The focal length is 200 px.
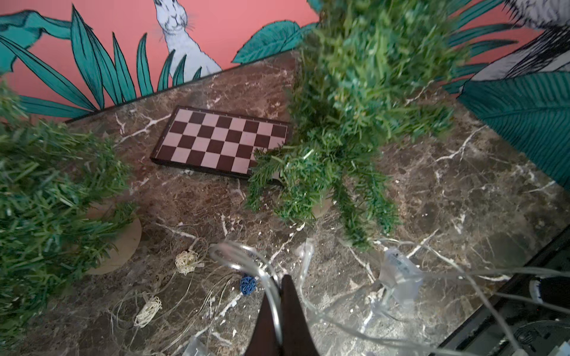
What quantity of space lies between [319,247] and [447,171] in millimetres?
340

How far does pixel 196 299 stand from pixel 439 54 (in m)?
0.416

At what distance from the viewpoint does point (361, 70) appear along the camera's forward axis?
0.366 feet

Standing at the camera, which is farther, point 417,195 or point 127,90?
point 127,90

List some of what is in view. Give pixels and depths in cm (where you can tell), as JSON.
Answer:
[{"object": "blue ball", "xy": [248, 285], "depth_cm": 31.6}, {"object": "chessboard", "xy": [222, 142], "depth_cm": 42.9}, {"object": "string light", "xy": [244, 258]}]

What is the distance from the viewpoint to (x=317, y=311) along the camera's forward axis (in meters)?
0.323

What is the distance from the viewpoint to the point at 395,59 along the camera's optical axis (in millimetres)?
127

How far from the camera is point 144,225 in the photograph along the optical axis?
37.5 cm

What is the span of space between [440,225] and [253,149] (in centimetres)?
40.0

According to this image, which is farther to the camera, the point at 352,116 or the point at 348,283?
the point at 348,283

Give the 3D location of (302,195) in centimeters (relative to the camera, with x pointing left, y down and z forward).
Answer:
(-2.1, 2.0, 18.7)

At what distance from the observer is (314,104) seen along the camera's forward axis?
0.162 m

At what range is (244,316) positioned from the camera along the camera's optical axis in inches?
12.49

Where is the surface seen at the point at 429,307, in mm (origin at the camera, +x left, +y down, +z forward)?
(-248, 209, 330)

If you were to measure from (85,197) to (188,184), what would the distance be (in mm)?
211

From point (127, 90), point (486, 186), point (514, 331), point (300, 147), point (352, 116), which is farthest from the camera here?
point (127, 90)

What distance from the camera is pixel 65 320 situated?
307 millimetres

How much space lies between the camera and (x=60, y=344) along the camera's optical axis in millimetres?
294
